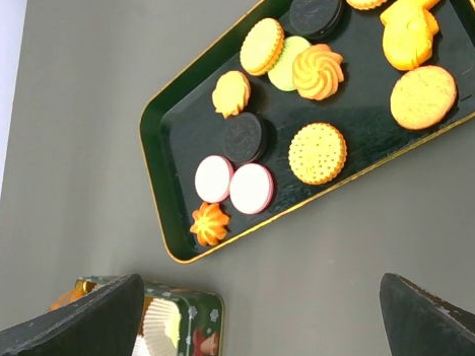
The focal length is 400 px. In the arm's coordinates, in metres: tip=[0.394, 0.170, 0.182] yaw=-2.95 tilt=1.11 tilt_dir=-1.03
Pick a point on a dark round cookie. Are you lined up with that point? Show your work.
Dark round cookie: at (317, 6)
Spot straight below the gripper: (394, 280)
Offset right in the picture ≈ -0.045 m
Offset up in the picture ≈ 0.215 m
Picture right, in the arm's axes = (cos(yaw), sin(yaw)) = (cos(-2.95), sin(-2.95)) = (-0.982, -0.190)
Picture up, in the arm's axes = (-sin(yaw), cos(yaw)) = (0.190, -0.982)
Move = offset right × picture right + offset up × picture up = -0.045 × (-0.982, -0.190) + 0.215 × (0.190, -0.982) = (0.085, -0.203) m
Goal = tip + move = (0.394, 0.170) + (0.085, -0.203) = (0.479, -0.033) m
Distance to move = √(0.085² + (-0.203)²) = 0.220 m
Lined up (within 0.02 m)? 0.220 ≥ 0.02, so no
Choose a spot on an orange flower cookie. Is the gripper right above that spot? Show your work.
Orange flower cookie: at (317, 65)
Spot straight below the gripper: (394, 280)
Offset right in the picture ≈ -0.044 m
Offset up in the picture ≈ 0.163 m
Picture right, in the arm's axes = (cos(yaw), sin(yaw)) = (cos(-2.95), sin(-2.95)) = (-0.982, -0.190)
Picture up, in the arm's axes = (-sin(yaw), cos(yaw)) = (0.190, -0.982)
Move = offset right × picture right + offset up × picture up = -0.044 × (-0.982, -0.190) + 0.163 × (0.190, -0.982) = (0.074, -0.152) m
Goal = tip + move = (0.394, 0.170) + (0.074, -0.152) = (0.468, 0.018) m
Distance to move = √(0.074² + (-0.152)²) = 0.169 m
Lined up (within 0.02 m)? 0.169 ≥ 0.02, so no
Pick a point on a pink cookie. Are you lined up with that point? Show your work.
Pink cookie: at (252, 184)
Spot straight below the gripper: (394, 280)
Offset right in the picture ≈ -0.117 m
Offset up in the picture ≈ 0.083 m
Picture right, in the arm's axes = (cos(yaw), sin(yaw)) = (cos(-2.95), sin(-2.95)) = (-0.982, -0.190)
Picture up, in the arm's axes = (-sin(yaw), cos(yaw)) = (0.190, -0.982)
Move = offset right × picture right + offset up × picture up = -0.117 × (-0.982, -0.190) + 0.083 × (0.190, -0.982) = (0.131, -0.059) m
Goal = tip + move = (0.394, 0.170) + (0.131, -0.059) = (0.525, 0.111) m
Distance to move = √(0.131² + (-0.059)²) = 0.144 m
Lined up (within 0.02 m)? 0.144 ≥ 0.02, so no
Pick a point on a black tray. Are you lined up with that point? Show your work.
Black tray: at (182, 128)
Spot straight below the gripper: (394, 280)
Offset right in the picture ≈ -0.214 m
Offset up in the picture ≈ 0.157 m
Picture right, in the arm's axes = (cos(yaw), sin(yaw)) = (cos(-2.95), sin(-2.95)) = (-0.982, -0.190)
Picture up, in the arm's axes = (-sin(yaw), cos(yaw)) = (0.190, -0.982)
Move = offset right × picture right + offset up × picture up = -0.214 × (-0.982, -0.190) + 0.157 × (0.190, -0.982) = (0.240, -0.114) m
Goal = tip + move = (0.394, 0.170) + (0.240, -0.114) = (0.634, 0.056) m
Distance to move = √(0.240² + (-0.114)²) = 0.266 m
Lined up (within 0.02 m)? 0.266 ≥ 0.02, so no
